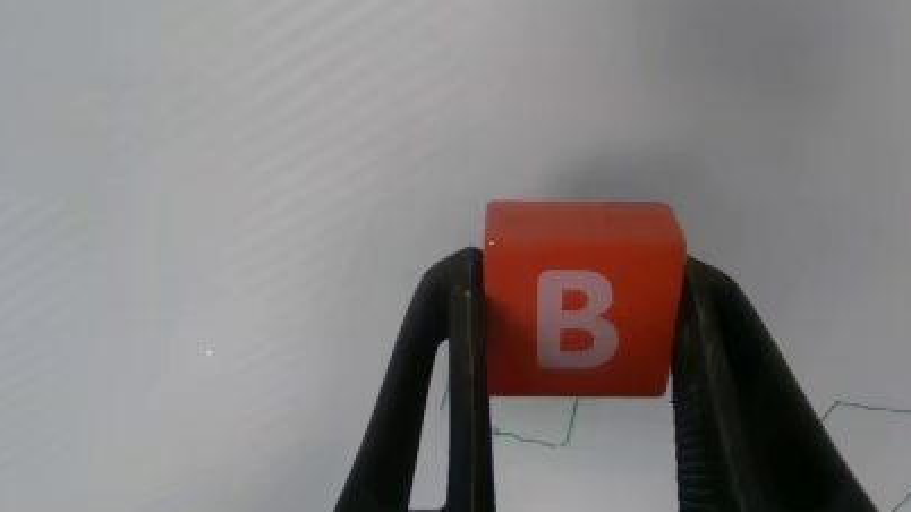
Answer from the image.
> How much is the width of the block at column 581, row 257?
It's about 2.9 cm across.
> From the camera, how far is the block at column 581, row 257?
Estimated at 10.8 cm.
